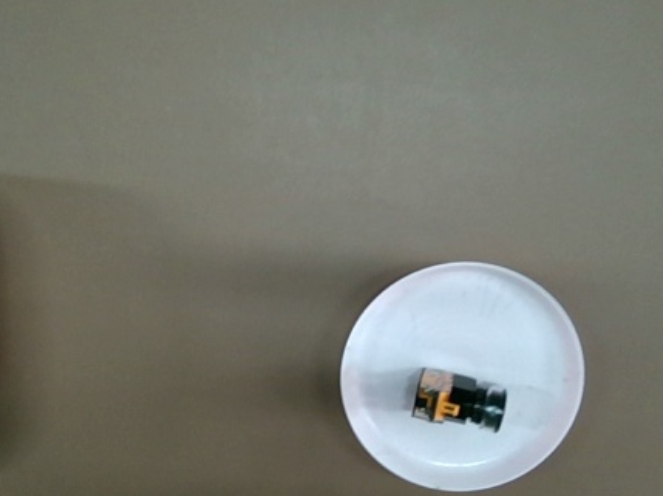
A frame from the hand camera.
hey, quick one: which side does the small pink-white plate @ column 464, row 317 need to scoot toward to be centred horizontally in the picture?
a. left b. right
a
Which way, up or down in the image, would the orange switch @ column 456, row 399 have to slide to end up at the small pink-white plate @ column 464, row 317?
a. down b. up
b
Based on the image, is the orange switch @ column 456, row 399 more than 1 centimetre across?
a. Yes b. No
a
